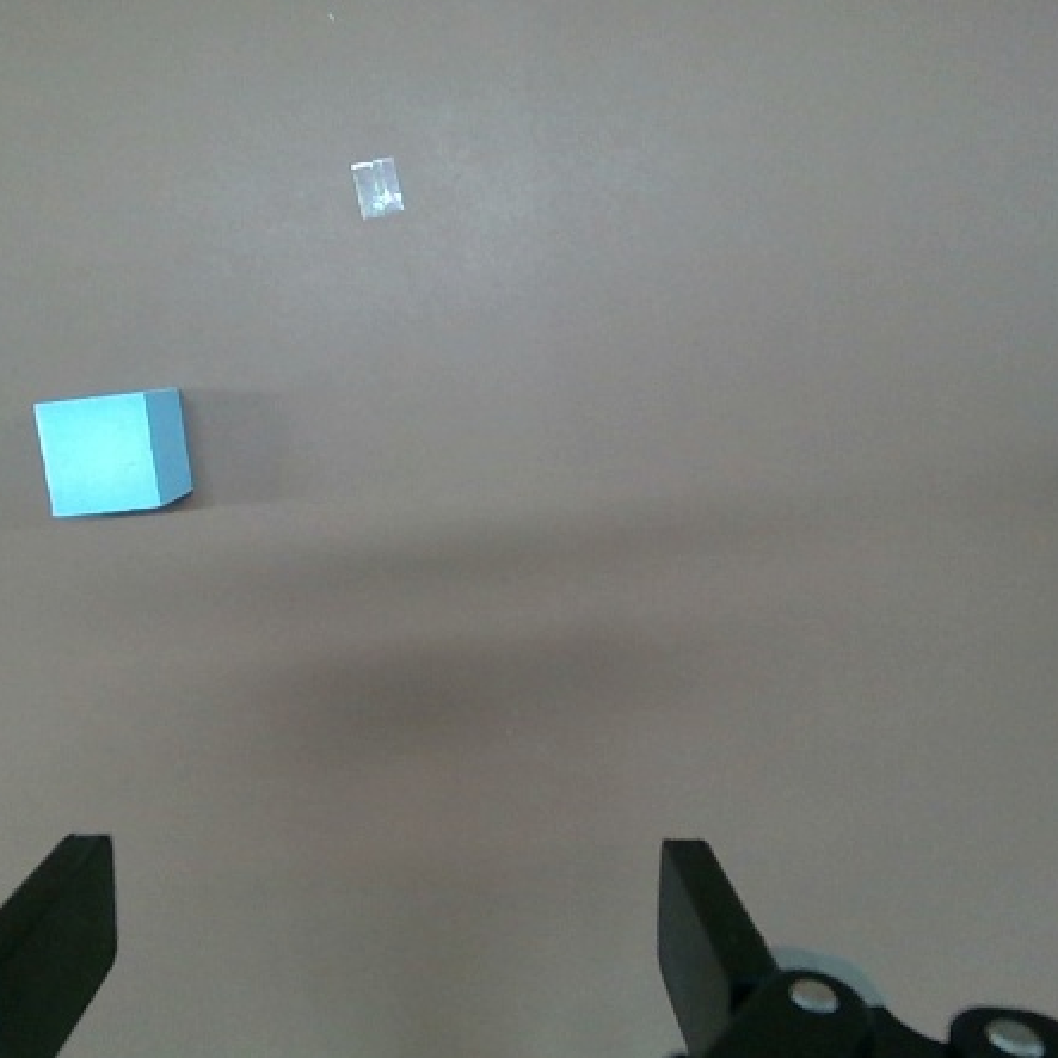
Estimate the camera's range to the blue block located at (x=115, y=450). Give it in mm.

478 millimetres

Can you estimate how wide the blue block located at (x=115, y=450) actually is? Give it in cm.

7.5 centimetres

